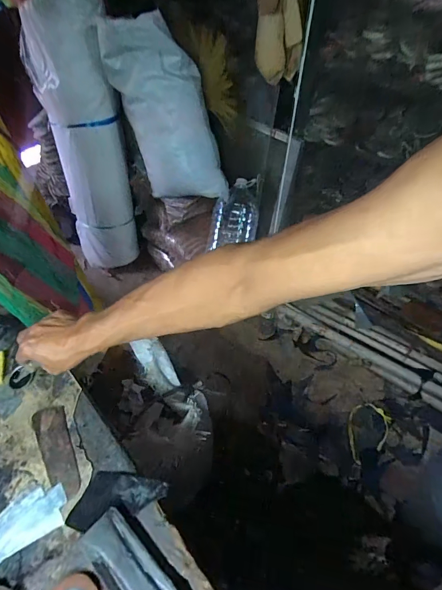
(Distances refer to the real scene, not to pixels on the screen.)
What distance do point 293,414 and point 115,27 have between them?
1506 millimetres

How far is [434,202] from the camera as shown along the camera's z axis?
0.202m

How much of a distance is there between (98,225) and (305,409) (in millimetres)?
1240

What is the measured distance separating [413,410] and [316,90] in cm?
116.9

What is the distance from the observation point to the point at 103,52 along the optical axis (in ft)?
3.890

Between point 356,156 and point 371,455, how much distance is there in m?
1.058

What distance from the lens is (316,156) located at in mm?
1269

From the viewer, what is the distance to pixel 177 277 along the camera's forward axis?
1.226 ft

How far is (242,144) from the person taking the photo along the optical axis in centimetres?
149.5

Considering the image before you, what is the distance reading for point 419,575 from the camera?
1003mm

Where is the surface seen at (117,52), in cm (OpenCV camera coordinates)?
(-36.9, -86.0, 119.1)

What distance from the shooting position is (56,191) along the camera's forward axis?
2.067 metres

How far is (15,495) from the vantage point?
471mm

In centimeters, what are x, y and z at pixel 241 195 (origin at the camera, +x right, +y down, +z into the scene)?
(8.8, -43.9, 152.0)

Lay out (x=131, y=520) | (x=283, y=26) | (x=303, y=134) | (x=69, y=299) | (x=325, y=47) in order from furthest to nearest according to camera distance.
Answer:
(x=303, y=134)
(x=283, y=26)
(x=325, y=47)
(x=69, y=299)
(x=131, y=520)

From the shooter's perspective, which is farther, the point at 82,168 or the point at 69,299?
the point at 82,168

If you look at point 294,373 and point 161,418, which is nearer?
point 161,418

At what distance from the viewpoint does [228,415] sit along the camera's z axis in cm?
132.5

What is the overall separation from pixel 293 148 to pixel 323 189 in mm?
218

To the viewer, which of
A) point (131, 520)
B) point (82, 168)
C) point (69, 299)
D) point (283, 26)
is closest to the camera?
point (131, 520)

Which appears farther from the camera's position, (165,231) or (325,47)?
(165,231)

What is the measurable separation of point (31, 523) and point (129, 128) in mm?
1412

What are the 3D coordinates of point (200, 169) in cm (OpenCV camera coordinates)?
(-8.7, -51.7, 141.5)
